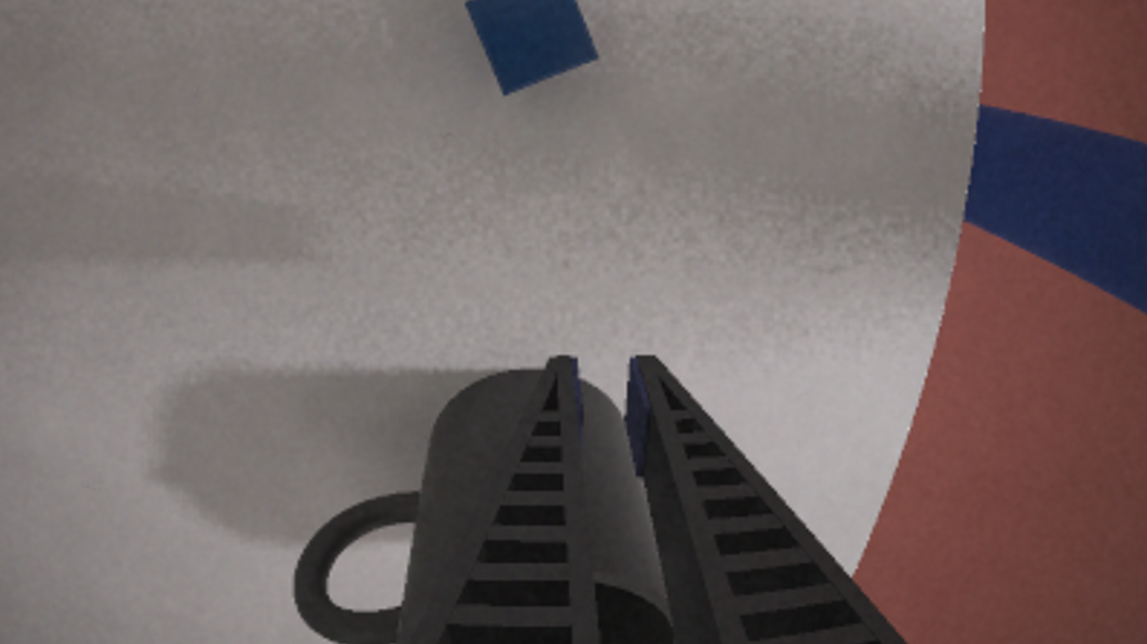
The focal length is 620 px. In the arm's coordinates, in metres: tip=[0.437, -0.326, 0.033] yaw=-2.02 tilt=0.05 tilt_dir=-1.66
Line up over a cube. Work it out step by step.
Cube: at (533, 30)
Going straight down, the gripper lands at: (565, 257)
Gap right in the image ≈ -0.011 m
Gap up in the image ≈ 0.062 m
Image right, in the arm's axes = (cos(yaw), sin(yaw)) = (cos(-2.02), sin(-2.02)) = (-0.434, -0.901)
Image up, in the arm's axes = (-sin(yaw), cos(yaw)) = (0.901, -0.434)
Move = gap right · image right + gap up · image up = -0.011 · (-0.434, -0.901) + 0.062 · (0.901, -0.434) = (0.061, -0.017) m
New position = tip + move = (0.437, -0.326) + (0.061, -0.017) = (0.498, -0.343) m
Length of the move = √(0.061² + (-0.017)²) = 0.063 m
Lined up to begin with (within 0.02 m)? 0.063 ≥ 0.02, so no
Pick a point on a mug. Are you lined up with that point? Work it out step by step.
Mug: at (452, 503)
Going straight down, the gripper lands at: (565, 257)
Gap right in the image ≈ -0.031 m
Gap up in the image ≈ -0.042 m
Image right, in the arm's axes = (cos(yaw), sin(yaw)) = (cos(-2.02), sin(-2.02)) = (-0.434, -0.901)
Image up, in the arm's axes = (-sin(yaw), cos(yaw)) = (0.901, -0.434)
Move = gap right · image right + gap up · image up = -0.031 · (-0.434, -0.901) + (-0.042) · (0.901, -0.434) = (-0.024, 0.046) m
New position = tip + move = (0.437, -0.326) + (-0.024, 0.046) = (0.413, -0.280) m
Length of the move = √((-0.024)² + 0.046²) = 0.052 m
Lined up (within 0.02 m)? 0.052 ≥ 0.02, so no
